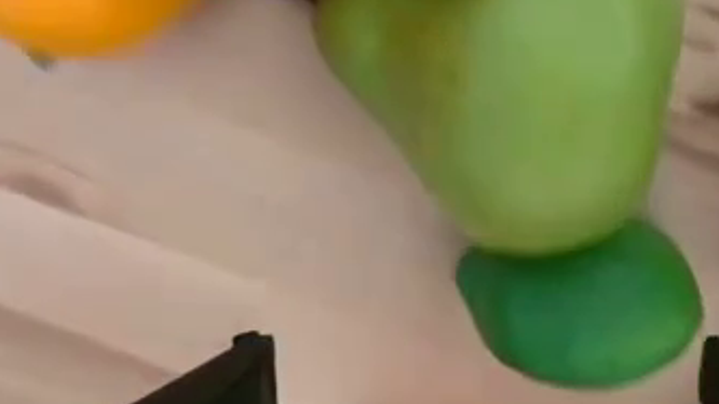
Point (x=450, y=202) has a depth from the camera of 15.4 cm.
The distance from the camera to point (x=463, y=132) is 14.0 cm.
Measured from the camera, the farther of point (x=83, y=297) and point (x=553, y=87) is point (x=83, y=297).
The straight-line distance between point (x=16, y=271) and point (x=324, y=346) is 10.2 cm.
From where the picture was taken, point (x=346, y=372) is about 23.7 cm away.
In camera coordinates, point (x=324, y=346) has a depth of 23.4 cm.
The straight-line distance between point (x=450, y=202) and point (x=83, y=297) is 14.1 cm.
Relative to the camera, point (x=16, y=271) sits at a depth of 23.6 cm.
